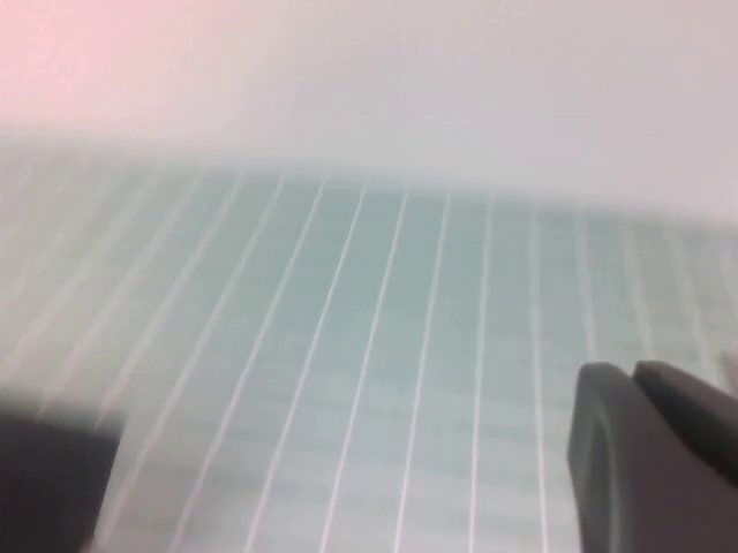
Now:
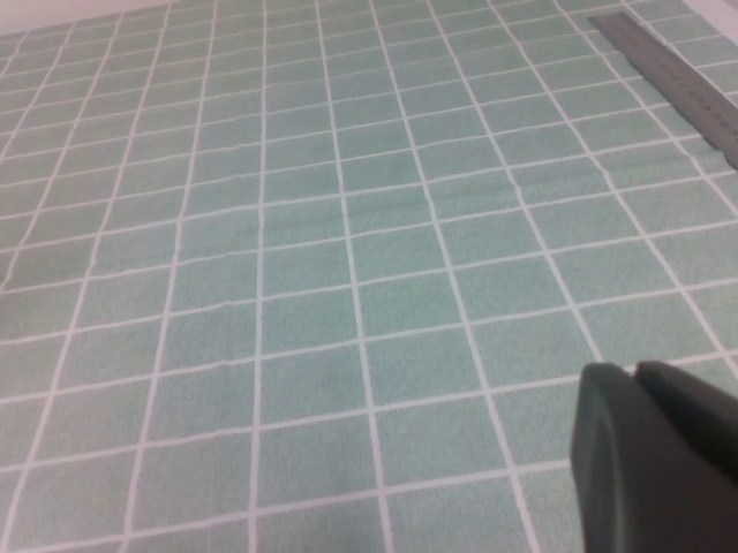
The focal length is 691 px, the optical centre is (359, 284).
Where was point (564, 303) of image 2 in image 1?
out of view
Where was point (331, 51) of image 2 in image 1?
[486, 309]
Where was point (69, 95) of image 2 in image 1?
[264, 282]
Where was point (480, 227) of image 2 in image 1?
out of view
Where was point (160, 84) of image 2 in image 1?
[339, 297]
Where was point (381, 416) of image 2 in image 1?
out of view
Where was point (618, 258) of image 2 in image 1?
out of view
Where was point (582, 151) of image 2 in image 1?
hidden
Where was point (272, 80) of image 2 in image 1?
[432, 326]
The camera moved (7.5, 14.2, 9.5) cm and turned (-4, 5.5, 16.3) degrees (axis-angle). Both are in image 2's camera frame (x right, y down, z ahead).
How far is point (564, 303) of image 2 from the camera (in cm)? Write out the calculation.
Same point in image 1: out of view, so can't triangulate
Depth ≈ 31.6 cm
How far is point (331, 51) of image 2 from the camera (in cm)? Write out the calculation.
Same point in image 1: (486, 309)
Lens distortion: small
Corrected for the turn = (486, 309) rotated by (4, -5.5, -16.3) degrees = (415, 234)
Parallax in y = 234 - 51 = 183 px
Pixels from centre = 234 - 284 = -50 px
Depth = (focal length × move down - pixels from centre × move ahead) / parallax = (691 × 14.2 - (-50) × 9.5) / 183 = (9812.2 - (-475)) / 183 = 10287.2 / 183 = 56.2 cm
